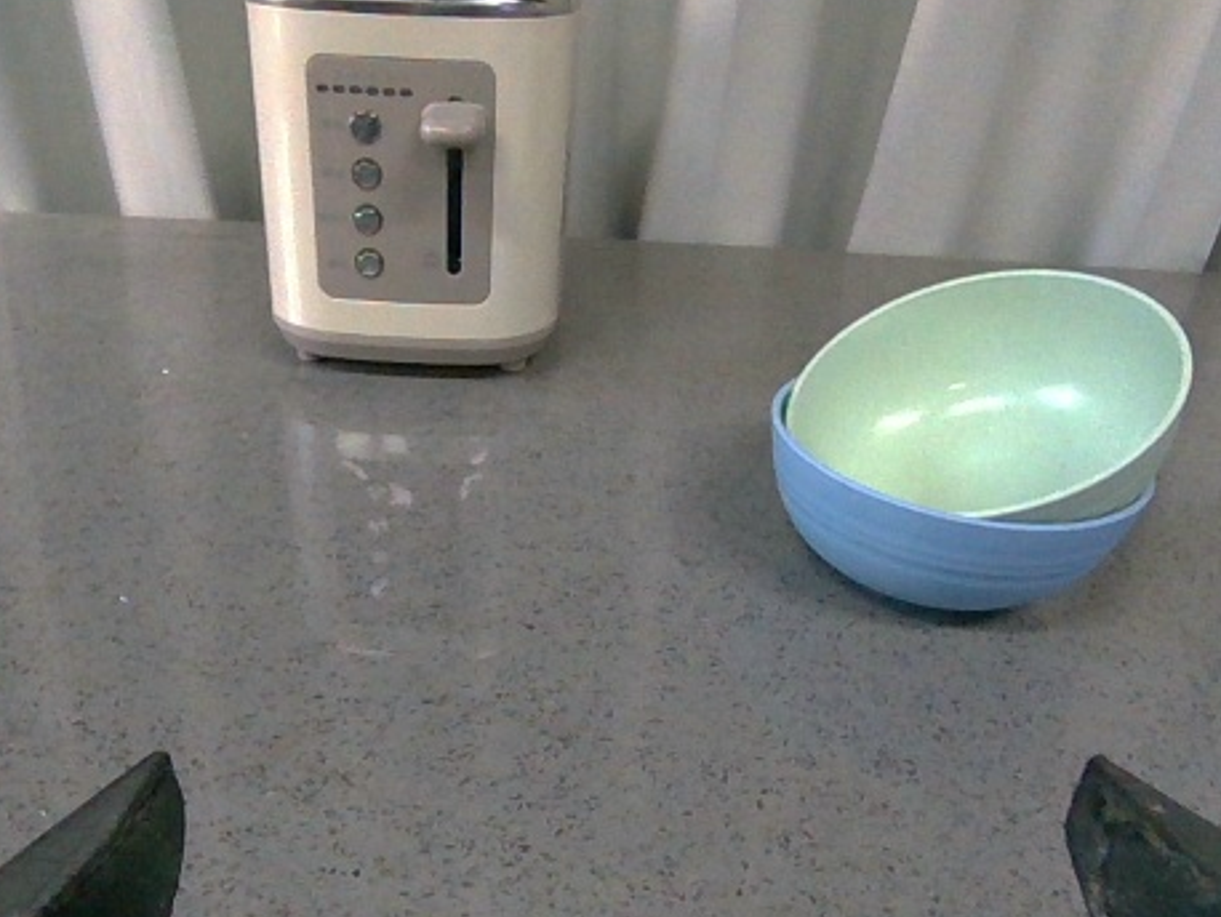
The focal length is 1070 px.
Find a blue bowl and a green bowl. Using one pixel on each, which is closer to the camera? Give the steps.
Blue bowl: pixel (923, 555), depth ≈ 36.4 cm
Green bowl: pixel (1011, 393), depth ≈ 42.8 cm
Compare the depths: 36.4 < 42.8
Closer: blue bowl
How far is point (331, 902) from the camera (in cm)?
27.2
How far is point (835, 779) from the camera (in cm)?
31.6
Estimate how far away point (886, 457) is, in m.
0.436
